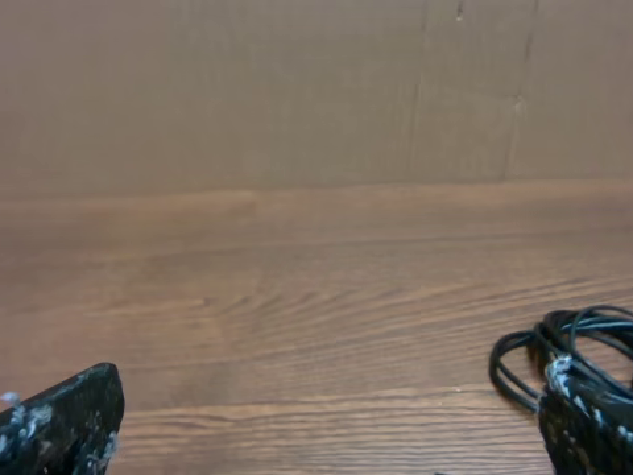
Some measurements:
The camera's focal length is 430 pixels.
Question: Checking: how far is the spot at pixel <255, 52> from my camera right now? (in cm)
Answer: It's about 53.9 cm away.

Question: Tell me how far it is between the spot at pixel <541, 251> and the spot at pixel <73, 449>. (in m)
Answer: Looks like 0.473 m.

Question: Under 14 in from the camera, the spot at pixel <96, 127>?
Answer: no

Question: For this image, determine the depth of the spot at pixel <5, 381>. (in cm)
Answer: 32.4 cm, roughly.

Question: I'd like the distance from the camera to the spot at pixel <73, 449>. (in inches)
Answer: 3.2 in or so.

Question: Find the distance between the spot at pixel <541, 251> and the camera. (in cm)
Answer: Close to 45.4 cm.

